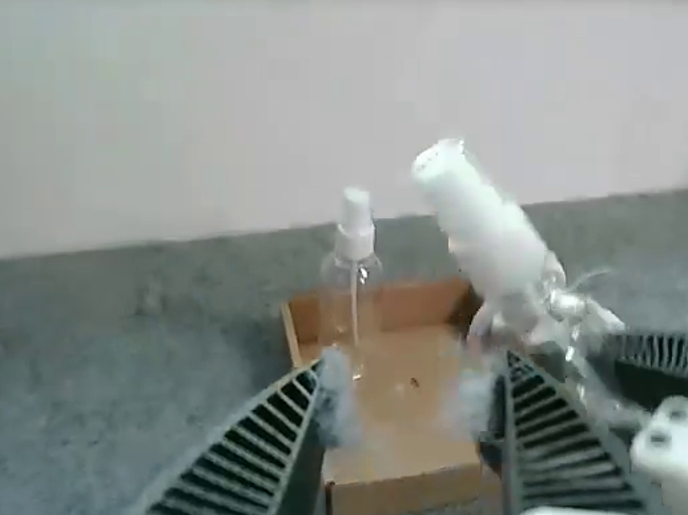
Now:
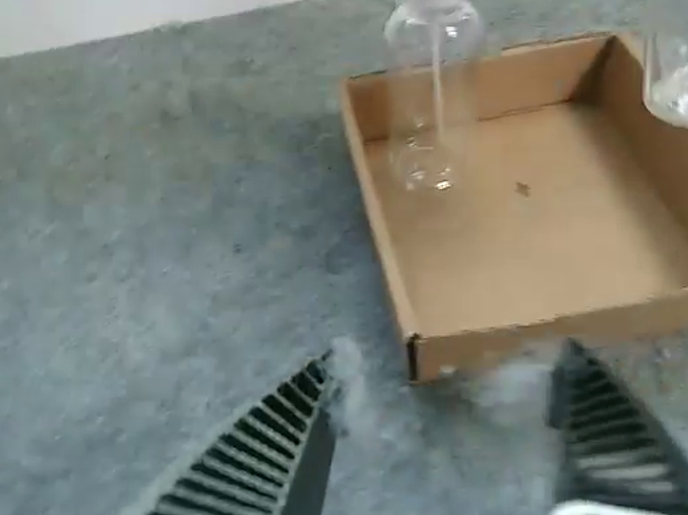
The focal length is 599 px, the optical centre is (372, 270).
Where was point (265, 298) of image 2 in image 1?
hidden
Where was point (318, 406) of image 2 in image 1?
on the gripper
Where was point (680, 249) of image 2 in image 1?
hidden
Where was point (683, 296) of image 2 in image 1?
hidden
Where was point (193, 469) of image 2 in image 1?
on the gripper
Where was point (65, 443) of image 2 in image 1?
out of view
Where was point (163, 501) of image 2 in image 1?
on the gripper
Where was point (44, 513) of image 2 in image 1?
out of view
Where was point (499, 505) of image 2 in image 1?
out of view
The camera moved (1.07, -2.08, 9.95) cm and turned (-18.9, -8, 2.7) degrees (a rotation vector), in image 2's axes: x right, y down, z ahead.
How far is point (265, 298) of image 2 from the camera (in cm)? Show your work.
Same point in image 1: hidden, so can't triangulate
Estimated depth ≈ 28.1 cm
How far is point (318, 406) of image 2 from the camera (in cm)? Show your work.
Same point in image 1: it moves with the camera, so can't triangulate
Estimated depth ≈ 11.5 cm
